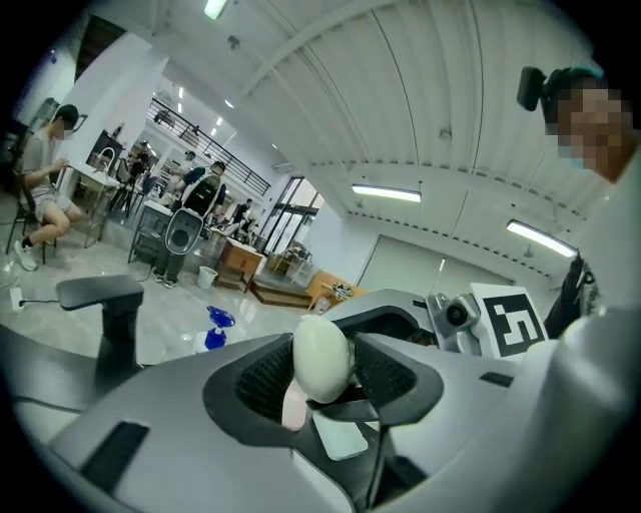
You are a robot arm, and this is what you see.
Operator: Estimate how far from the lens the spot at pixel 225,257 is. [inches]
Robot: Approximately 84.2in.
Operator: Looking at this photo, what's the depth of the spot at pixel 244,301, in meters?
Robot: Approximately 2.238m.
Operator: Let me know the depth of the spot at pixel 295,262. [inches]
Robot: Approximately 182.7in.
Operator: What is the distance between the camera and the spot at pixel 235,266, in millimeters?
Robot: Approximately 2219mm.
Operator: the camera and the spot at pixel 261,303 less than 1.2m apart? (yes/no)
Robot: No.
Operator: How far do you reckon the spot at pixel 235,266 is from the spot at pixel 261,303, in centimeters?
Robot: Approximately 79.8cm.
